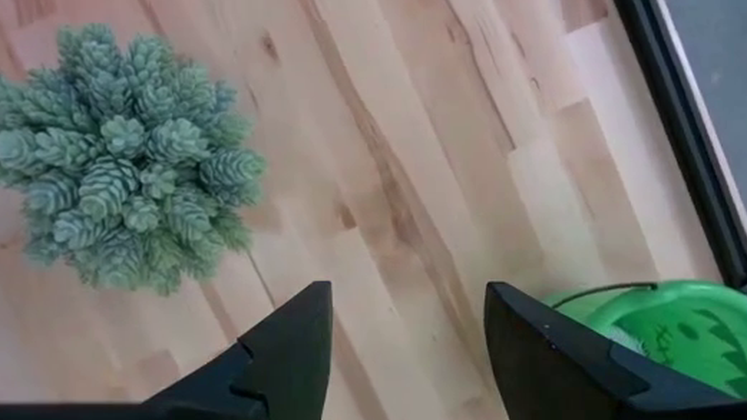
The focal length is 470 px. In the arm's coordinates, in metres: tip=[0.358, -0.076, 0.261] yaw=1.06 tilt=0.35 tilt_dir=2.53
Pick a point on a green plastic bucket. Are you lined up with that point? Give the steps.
Green plastic bucket: pixel (698, 326)
Spot straight below the gripper: (377, 249)
Offset right in the image: about 0.215 m
Offset up in the image: about -0.048 m
Image right, in the arm's axes = (cos(yaw), sin(yaw)) = (cos(1.06), sin(1.06)) = (0.489, 0.872)
Image up, in the arm's axes = (-sin(yaw), cos(yaw)) = (-0.872, 0.489)
Move = offset right * image right + offset up * image up = 0.215 * (0.489, 0.872) + (-0.048) * (-0.872, 0.489) = (0.147, 0.164) m
New position = tip + move = (0.358, -0.076) + (0.147, 0.164) = (0.505, 0.088) m
Length of the move = sqrt(0.147^2 + 0.164^2) = 0.220 m
Lined up (within 0.02 m)? 0.220 >= 0.02, so no
